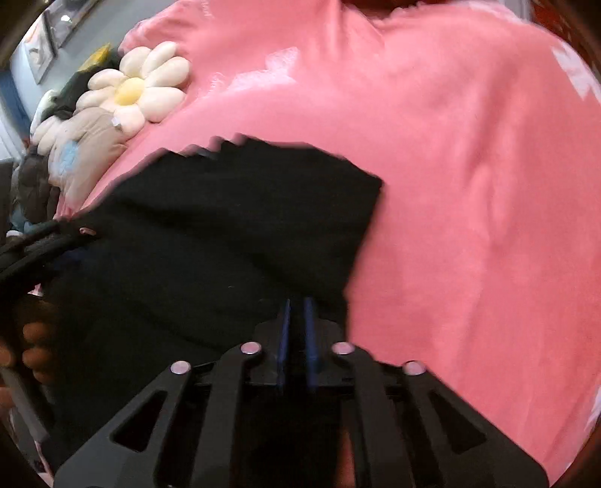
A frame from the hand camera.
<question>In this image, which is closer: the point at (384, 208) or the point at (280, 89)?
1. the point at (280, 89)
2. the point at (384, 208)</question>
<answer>2.</answer>
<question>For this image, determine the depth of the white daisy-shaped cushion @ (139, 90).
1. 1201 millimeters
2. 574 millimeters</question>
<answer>2.</answer>
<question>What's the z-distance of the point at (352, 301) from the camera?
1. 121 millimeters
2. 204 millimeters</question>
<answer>1.</answer>
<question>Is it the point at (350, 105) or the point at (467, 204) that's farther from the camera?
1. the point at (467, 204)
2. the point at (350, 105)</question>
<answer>2.</answer>
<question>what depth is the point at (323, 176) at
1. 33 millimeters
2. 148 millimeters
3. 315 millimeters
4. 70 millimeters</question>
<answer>2.</answer>
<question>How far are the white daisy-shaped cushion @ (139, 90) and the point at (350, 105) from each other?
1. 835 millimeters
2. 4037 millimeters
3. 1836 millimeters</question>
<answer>1.</answer>
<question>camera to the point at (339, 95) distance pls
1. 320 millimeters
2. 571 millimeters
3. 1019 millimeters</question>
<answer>1.</answer>
